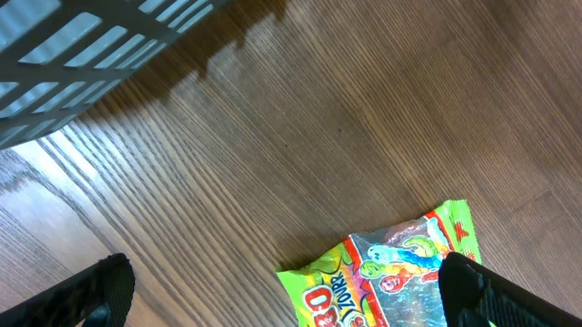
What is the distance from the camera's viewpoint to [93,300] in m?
0.077

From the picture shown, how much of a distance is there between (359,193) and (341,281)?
75 mm

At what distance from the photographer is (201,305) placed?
10.86 inches

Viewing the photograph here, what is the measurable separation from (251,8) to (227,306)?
0.253 m

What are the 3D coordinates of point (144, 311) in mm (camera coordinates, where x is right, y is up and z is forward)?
(-132, -132, 274)

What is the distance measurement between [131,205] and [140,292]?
80 millimetres

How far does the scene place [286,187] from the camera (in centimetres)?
26.1

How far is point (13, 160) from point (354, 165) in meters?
0.276

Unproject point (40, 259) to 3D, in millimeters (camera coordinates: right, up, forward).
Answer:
(-213, -81, 259)

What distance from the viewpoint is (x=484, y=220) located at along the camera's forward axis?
28.0cm

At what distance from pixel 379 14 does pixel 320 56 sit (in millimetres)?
57

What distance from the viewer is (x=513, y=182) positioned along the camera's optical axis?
27.5cm

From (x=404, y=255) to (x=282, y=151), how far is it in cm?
13.1

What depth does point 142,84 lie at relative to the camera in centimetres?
23.8

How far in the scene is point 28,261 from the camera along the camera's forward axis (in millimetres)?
259

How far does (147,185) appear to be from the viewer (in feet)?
0.830

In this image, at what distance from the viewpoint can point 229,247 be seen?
0.267 metres

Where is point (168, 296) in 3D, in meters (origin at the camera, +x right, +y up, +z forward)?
(-0.109, -0.118, 0.272)
